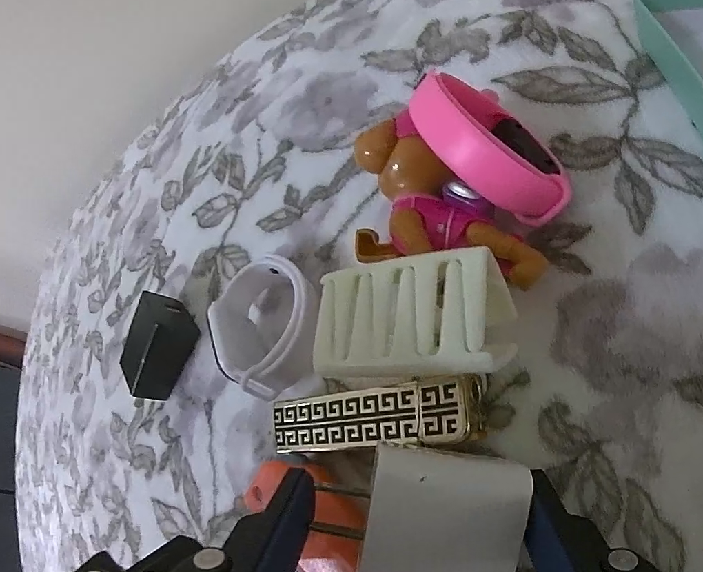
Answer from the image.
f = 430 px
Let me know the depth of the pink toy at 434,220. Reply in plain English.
Looks like 13.1 cm.

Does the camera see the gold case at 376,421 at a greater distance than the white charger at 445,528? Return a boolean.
True

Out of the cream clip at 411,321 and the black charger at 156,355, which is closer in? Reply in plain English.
The cream clip, I think.

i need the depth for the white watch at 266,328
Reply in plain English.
That's 19.6 cm.

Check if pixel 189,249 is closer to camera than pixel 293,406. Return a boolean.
False

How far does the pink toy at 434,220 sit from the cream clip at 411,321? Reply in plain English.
Estimated: 4.2 cm.

